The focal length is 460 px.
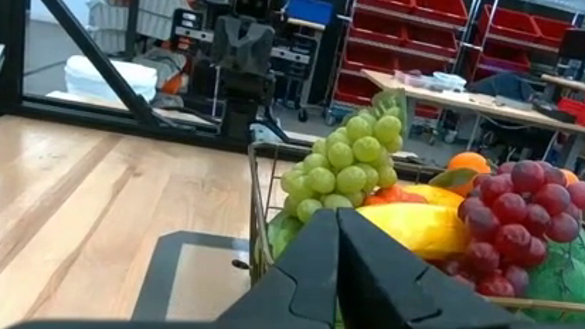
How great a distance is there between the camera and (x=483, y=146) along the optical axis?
11.941 ft

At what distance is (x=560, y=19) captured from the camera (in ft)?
15.86

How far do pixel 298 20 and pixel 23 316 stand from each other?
423.7 cm

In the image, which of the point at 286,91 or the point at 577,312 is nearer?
the point at 577,312

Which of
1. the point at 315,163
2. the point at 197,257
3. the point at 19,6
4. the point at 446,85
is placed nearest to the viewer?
the point at 315,163

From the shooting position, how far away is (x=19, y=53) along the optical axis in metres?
0.67

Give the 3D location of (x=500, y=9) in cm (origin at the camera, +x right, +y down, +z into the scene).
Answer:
(214.7, -160.1, 465.4)

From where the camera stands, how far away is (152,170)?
0.61 meters

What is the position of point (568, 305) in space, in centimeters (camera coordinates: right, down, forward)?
(14.8, 7.5, 24.7)

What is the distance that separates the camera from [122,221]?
0.48 m

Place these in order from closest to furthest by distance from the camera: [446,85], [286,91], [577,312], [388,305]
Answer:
[388,305] → [577,312] → [446,85] → [286,91]

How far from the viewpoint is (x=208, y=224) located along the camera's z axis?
20.03 inches

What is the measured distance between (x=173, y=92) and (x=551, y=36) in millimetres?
3864

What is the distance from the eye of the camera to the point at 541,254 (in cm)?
26.0

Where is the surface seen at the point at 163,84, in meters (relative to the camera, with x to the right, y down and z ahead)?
(-0.801, -0.499, 2.816)

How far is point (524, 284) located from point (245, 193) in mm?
401

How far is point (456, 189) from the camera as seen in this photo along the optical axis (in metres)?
0.41

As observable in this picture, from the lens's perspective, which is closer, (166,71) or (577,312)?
(577,312)

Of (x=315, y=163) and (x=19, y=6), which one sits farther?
(x=19, y=6)

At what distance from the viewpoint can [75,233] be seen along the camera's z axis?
17.29 inches

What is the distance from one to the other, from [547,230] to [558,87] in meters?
3.96

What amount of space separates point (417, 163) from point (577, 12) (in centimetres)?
514.5

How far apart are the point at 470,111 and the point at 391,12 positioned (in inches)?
84.02
